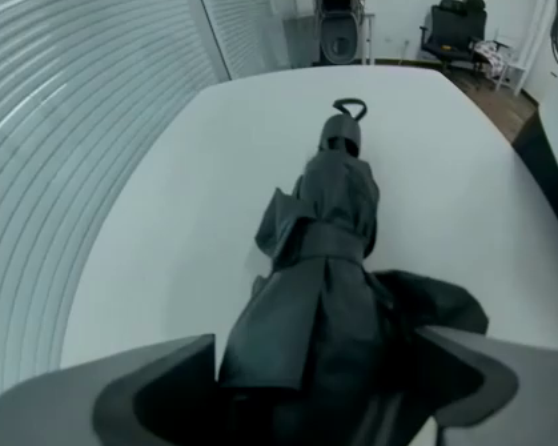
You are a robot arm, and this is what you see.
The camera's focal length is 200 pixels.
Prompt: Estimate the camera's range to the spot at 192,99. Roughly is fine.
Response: 55 cm

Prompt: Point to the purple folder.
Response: can't see any purple folder

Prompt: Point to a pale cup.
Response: no pale cup visible

